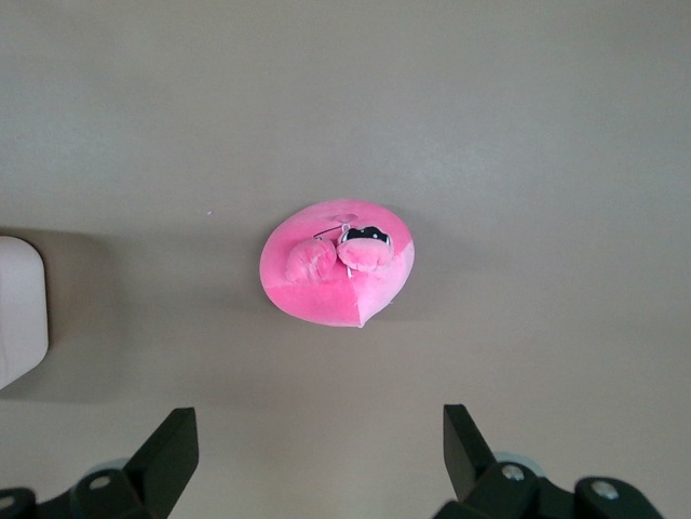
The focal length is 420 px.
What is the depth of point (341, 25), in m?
0.52
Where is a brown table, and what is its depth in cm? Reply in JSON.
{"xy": [539, 130], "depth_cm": 53.6}
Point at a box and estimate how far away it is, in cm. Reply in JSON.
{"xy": [21, 309], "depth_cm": 51.7}
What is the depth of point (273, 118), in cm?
54.1
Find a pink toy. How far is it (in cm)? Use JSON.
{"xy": [337, 276], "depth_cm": 44.6}
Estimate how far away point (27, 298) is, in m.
0.53
